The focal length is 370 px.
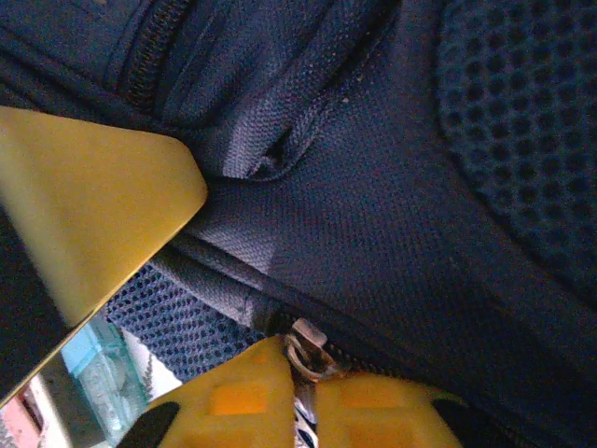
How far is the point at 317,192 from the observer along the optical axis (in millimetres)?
78

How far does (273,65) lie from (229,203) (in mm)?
31

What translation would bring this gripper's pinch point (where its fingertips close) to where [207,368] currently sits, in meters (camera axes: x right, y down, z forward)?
(-0.027, 0.004, 0.005)

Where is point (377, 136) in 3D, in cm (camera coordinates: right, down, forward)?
(1.5, -1.7, 7.1)

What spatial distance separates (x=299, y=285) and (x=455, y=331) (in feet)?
0.103

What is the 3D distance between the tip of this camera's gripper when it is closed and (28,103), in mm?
103

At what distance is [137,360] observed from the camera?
0.191 meters

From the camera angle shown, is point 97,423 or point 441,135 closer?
point 441,135

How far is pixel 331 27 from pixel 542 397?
0.253 feet

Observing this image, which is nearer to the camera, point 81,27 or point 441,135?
point 441,135

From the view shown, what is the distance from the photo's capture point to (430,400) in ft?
0.207

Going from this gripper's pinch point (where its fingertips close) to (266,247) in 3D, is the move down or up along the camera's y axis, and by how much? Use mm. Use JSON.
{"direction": "up", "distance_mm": 30}

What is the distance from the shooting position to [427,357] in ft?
0.227

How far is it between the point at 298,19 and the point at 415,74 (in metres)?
0.026

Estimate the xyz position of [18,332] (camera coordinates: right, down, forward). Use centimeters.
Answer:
(-4.0, 1.5, 5.0)

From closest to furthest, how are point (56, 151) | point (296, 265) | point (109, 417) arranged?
point (56, 151) → point (296, 265) → point (109, 417)

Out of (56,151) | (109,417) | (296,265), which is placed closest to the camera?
(56,151)

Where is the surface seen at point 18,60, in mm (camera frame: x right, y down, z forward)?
(-79, -46, 101)

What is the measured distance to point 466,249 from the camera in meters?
0.064

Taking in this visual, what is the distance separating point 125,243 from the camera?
61 millimetres

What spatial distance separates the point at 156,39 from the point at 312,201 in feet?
0.182

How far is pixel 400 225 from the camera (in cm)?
7.0

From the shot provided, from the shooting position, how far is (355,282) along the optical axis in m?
0.072

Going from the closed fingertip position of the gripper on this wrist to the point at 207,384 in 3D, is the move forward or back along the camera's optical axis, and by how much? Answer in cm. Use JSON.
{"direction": "back", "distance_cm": 2.3}

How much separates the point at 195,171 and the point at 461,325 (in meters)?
0.063

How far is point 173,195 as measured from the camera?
0.074 meters

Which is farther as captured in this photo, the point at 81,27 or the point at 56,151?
the point at 81,27
